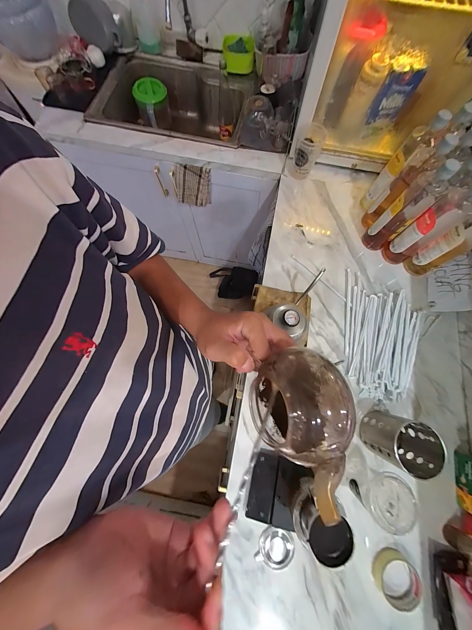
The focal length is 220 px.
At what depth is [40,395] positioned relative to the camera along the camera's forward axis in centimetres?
16.2

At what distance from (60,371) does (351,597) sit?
2.318 ft

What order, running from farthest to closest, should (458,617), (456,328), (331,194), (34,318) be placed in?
(331,194) → (456,328) → (458,617) → (34,318)

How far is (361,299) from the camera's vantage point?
61.5 cm

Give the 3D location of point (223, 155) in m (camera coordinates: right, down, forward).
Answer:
(-0.044, -0.572, 0.759)

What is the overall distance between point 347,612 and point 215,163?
1213mm

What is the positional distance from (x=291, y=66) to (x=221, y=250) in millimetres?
811

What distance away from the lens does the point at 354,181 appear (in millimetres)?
729

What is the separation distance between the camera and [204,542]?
6.62 inches

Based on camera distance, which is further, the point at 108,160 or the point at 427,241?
the point at 108,160

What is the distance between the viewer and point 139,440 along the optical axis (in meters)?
0.252

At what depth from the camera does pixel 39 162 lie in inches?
6.70

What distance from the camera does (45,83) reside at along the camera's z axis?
0.764 m

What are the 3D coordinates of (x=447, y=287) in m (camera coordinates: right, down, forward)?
(0.606, -0.081, 0.606)

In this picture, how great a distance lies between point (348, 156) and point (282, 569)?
1.120m

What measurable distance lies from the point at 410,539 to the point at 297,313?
548mm

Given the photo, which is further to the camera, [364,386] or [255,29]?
[255,29]

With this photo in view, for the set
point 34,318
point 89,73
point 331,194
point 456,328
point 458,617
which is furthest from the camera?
point 89,73

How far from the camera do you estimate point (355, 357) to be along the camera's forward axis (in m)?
0.572

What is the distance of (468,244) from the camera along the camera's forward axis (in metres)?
0.499

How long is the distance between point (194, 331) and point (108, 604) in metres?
0.233

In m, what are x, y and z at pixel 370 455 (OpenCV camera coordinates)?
(0.321, 0.332, 0.523)
